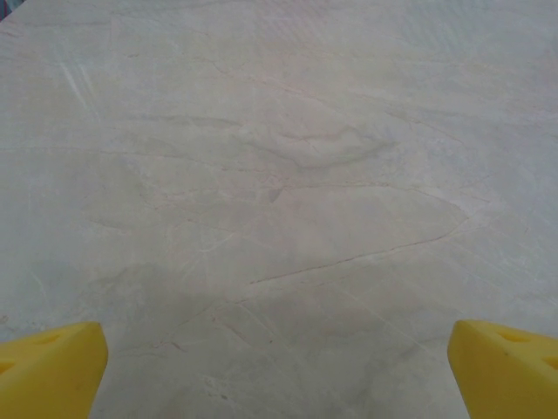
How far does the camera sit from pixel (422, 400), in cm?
~12.8 centimetres
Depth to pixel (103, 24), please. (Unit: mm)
~297 millimetres
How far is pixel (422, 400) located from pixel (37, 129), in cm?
~25.6 centimetres
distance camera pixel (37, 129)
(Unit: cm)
~21.6 centimetres
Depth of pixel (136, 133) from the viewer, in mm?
~214 millimetres
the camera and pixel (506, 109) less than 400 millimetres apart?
yes
